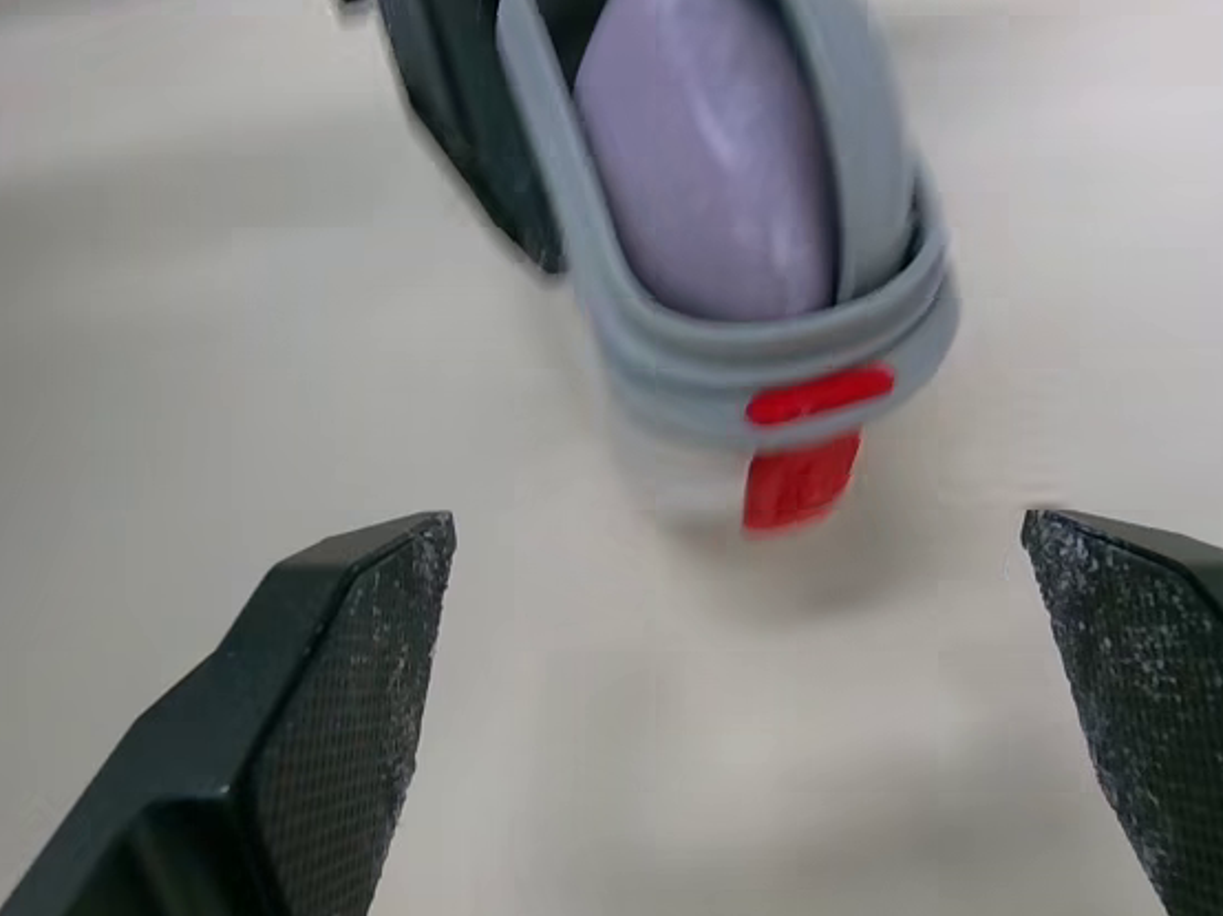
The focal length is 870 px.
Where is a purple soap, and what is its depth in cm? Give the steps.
Pixel: (696, 111)
Opposite edges: (598, 173), (812, 103)
Apparent span = sqrt((812 - 598)**2 + (173 - 103)**2) = 225 px
True span ~ 2.8 cm
Depth = focal length * true span / apparent span = 870 * 2.8 / 225 = 10.8 cm
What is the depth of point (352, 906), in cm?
7.2
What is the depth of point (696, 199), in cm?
10.5
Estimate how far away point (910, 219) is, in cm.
10.9
